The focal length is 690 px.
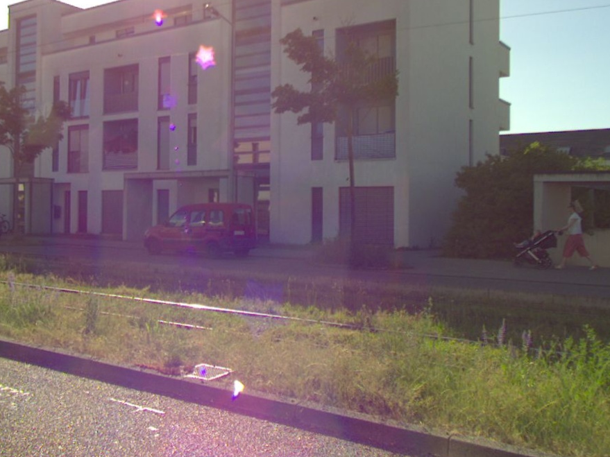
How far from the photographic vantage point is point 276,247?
2603 centimetres

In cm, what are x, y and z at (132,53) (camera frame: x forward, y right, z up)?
(3321, -851, 844)

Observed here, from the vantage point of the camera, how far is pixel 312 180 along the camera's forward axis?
2842cm

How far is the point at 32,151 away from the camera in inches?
1074

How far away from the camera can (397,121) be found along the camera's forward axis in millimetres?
26650

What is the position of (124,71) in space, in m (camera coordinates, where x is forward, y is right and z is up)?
(34.09, -9.15, 7.83)

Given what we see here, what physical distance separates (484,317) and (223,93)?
22.3 m

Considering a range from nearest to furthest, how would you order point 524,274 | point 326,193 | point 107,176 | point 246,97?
1. point 524,274
2. point 326,193
3. point 246,97
4. point 107,176

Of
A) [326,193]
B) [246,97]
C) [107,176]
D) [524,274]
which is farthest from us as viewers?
[107,176]

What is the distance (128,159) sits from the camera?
33.6 m

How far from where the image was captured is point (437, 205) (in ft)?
95.6

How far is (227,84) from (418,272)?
1496 centimetres

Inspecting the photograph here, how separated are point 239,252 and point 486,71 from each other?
18417 mm

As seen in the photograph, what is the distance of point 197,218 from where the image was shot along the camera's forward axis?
22.3 meters

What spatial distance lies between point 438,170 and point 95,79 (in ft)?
58.1

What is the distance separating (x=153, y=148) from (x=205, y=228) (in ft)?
40.3

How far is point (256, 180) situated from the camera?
27.7 m

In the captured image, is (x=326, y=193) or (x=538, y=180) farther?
(x=326, y=193)

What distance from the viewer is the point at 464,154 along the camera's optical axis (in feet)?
105

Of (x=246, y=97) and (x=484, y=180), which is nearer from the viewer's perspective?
(x=484, y=180)

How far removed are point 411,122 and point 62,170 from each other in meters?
19.2

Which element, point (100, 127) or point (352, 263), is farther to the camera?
point (100, 127)

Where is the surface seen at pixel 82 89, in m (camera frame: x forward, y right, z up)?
(35.48, -11.82, 7.21)
